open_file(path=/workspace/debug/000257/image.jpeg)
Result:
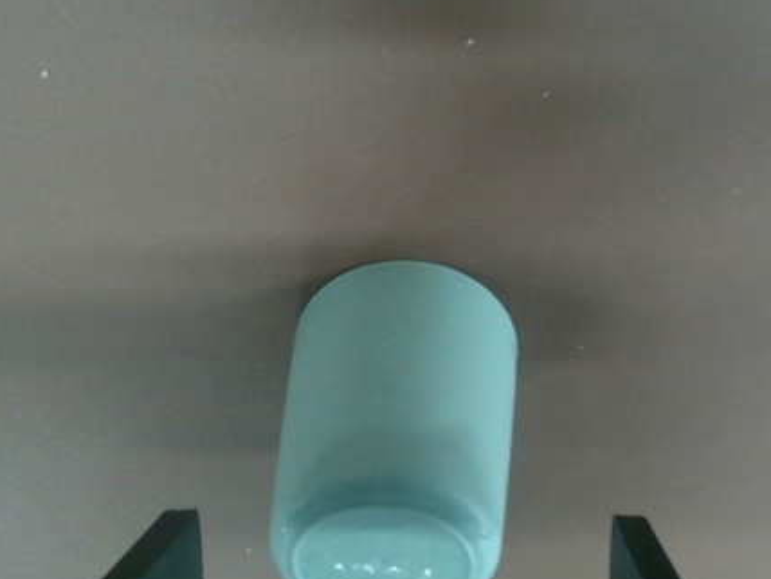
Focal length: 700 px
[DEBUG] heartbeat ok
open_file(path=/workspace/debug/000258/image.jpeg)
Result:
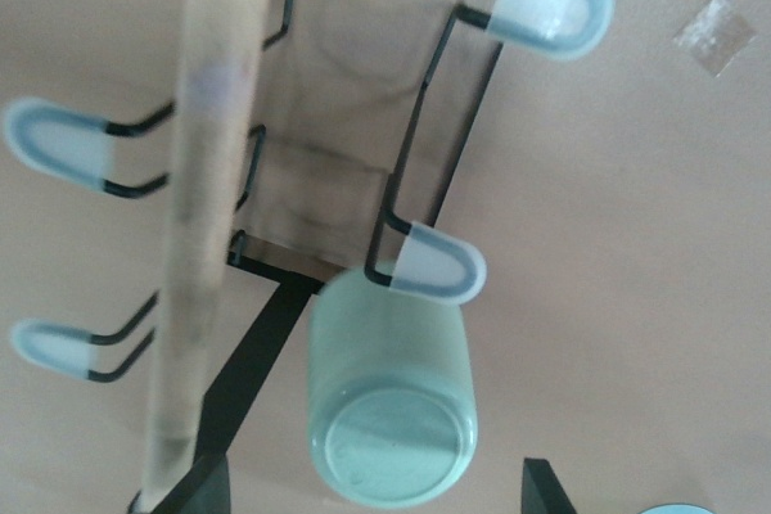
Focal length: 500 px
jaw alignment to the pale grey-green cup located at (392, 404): Right 4 millimetres, up 21 millimetres
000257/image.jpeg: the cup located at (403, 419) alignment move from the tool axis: Left 3 millimetres, up 24 millimetres
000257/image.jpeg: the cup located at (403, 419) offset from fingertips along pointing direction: 10 millimetres
